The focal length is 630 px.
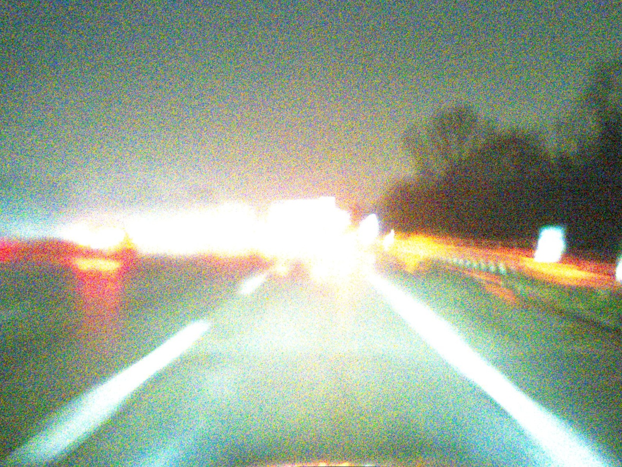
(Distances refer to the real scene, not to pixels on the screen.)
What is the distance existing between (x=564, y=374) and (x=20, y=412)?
5.49 meters

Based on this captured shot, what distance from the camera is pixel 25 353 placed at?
7.98m

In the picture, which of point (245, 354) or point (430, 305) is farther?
point (430, 305)

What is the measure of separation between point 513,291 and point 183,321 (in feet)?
32.8

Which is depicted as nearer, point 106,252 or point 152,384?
point 152,384

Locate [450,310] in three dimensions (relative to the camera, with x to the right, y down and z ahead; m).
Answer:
(2.85, 1.50, 12.70)

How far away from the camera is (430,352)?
8.25 metres

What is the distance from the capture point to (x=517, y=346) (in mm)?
8699

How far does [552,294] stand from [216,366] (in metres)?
10.3

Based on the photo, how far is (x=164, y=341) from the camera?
901 cm

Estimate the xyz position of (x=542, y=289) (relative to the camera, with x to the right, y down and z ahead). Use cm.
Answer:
(587, 136, 1567)

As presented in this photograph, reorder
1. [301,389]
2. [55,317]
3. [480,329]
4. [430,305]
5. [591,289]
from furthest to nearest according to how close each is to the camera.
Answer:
1. [591,289]
2. [430,305]
3. [55,317]
4. [480,329]
5. [301,389]

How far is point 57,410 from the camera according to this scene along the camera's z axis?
5496 millimetres

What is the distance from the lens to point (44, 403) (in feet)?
19.1

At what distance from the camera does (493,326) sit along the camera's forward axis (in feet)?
34.5

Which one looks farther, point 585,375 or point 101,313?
point 101,313

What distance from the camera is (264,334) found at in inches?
379

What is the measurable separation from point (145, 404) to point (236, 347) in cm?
280

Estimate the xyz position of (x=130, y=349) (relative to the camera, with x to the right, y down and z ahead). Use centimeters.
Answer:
(-235, 145, 833)

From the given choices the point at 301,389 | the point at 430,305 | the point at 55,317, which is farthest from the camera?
the point at 430,305

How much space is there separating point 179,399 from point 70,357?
258 centimetres

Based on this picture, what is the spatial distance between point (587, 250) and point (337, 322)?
9.83 metres

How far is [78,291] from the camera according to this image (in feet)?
52.2
